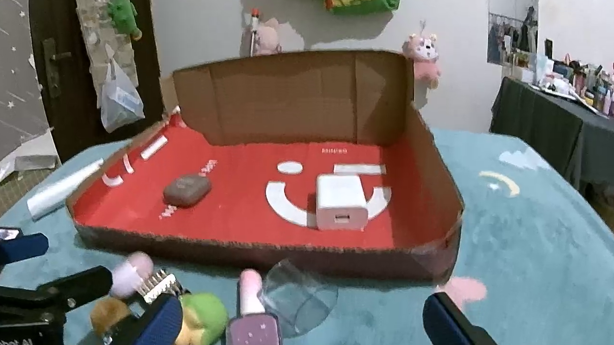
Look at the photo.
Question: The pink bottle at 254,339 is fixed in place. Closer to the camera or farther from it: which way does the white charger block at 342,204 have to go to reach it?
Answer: Closer

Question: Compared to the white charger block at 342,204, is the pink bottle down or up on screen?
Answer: Down

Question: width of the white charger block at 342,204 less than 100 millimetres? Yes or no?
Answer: Yes

